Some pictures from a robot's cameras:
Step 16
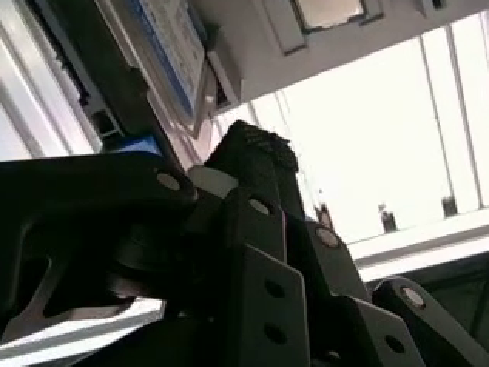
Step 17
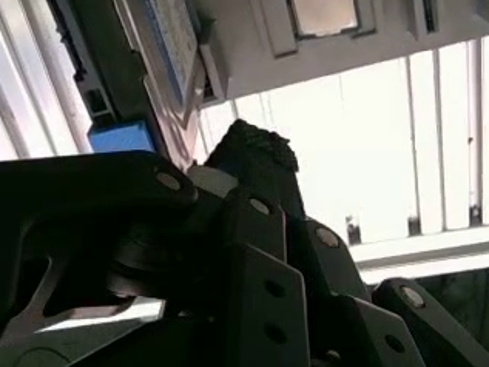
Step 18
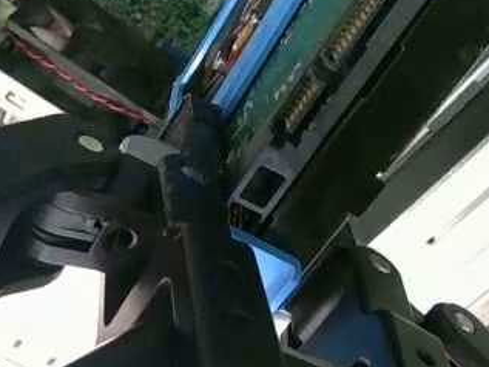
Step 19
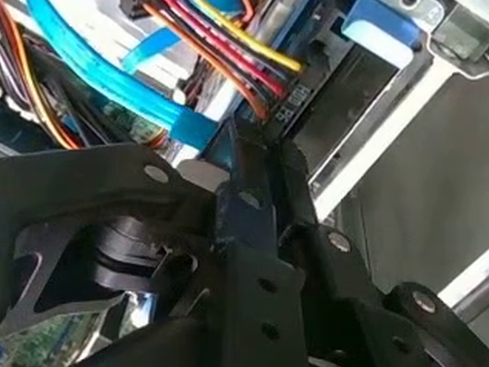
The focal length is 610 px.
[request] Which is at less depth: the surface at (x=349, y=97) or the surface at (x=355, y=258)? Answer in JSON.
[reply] {"result": "surface at (x=355, y=258)"}
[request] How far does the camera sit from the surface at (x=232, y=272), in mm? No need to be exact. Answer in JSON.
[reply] {"result_mm": 93}
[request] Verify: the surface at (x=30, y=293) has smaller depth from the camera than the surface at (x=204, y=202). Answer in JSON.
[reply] {"result": true}
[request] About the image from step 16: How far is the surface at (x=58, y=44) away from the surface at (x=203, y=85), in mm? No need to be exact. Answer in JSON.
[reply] {"result_mm": 98}
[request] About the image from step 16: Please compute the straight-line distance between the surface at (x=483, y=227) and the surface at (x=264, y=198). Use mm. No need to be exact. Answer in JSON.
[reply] {"result_mm": 324}
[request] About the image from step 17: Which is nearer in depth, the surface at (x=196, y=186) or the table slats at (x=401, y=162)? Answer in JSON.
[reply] {"result": "surface at (x=196, y=186)"}
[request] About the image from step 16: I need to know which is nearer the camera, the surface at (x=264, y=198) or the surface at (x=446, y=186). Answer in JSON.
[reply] {"result": "surface at (x=264, y=198)"}
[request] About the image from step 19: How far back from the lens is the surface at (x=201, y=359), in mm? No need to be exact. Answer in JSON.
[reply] {"result_mm": 82}
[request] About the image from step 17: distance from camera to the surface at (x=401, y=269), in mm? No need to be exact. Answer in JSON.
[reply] {"result_mm": 429}
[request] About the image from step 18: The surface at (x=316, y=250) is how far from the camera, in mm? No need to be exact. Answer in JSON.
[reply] {"result_mm": 136}
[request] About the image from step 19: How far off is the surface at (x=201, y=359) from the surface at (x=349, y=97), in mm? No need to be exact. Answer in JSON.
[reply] {"result_mm": 92}
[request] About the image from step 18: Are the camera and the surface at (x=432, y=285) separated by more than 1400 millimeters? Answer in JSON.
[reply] {"result": false}
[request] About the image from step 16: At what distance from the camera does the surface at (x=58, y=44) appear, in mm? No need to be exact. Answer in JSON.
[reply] {"result_mm": 191}
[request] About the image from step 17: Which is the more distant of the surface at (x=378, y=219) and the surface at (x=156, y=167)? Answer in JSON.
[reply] {"result": "surface at (x=378, y=219)"}
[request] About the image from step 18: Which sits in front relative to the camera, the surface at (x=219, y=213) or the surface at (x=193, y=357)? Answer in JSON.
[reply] {"result": "surface at (x=193, y=357)"}
